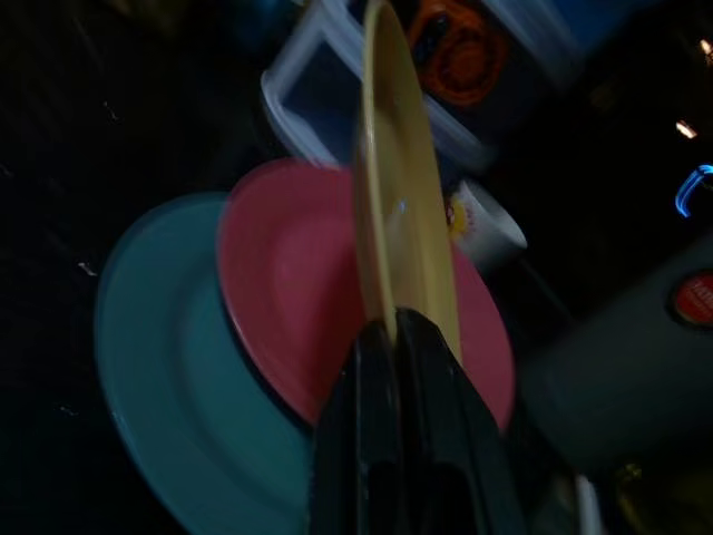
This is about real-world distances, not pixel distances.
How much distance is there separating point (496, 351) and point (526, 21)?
0.251 m

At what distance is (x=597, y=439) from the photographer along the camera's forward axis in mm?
359

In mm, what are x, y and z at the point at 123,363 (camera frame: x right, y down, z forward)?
(-85, 38, 162)

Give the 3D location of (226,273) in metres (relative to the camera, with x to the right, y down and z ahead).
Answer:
(-0.062, 0.006, 0.211)

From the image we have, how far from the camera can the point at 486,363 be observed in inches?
12.07

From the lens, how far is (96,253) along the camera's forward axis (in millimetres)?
193

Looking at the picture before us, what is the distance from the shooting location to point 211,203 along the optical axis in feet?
0.811

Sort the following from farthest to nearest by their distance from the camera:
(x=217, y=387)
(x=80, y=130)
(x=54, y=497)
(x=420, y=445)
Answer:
(x=80, y=130), (x=217, y=387), (x=54, y=497), (x=420, y=445)

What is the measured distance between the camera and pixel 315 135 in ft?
1.467

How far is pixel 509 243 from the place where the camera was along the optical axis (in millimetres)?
418

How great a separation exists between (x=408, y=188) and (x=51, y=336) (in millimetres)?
165

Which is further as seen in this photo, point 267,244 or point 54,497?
point 267,244

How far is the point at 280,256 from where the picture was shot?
0.259 metres

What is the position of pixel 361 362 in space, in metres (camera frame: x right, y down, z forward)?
(0.001, 0.019, 0.086)

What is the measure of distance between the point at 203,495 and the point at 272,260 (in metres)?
0.129

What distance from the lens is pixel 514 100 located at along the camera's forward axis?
1.292 ft

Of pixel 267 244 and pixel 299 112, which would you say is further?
pixel 299 112

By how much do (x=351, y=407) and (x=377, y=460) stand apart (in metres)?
0.012

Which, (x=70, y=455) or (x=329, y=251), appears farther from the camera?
(x=329, y=251)

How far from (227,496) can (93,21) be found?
356mm

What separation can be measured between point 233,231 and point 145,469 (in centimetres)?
11.9

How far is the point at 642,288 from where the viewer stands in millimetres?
367

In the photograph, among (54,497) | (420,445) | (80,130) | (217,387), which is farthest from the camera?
(80,130)
